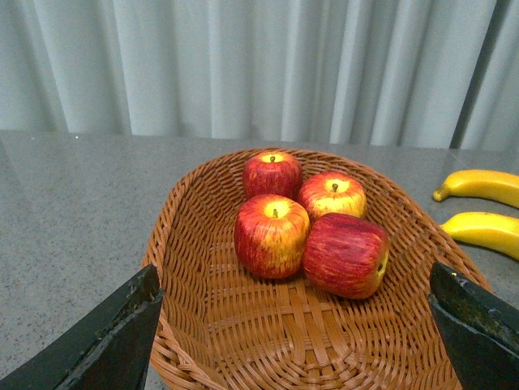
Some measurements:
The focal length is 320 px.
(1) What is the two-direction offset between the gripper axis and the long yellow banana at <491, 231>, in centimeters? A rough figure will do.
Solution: 24 cm to the right, 13 cm down
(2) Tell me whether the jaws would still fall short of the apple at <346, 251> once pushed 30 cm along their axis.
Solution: no
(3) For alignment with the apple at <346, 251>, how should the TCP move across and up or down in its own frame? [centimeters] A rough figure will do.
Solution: 6 cm to the right, 9 cm down
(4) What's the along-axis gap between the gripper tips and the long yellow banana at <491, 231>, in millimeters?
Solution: 207 mm
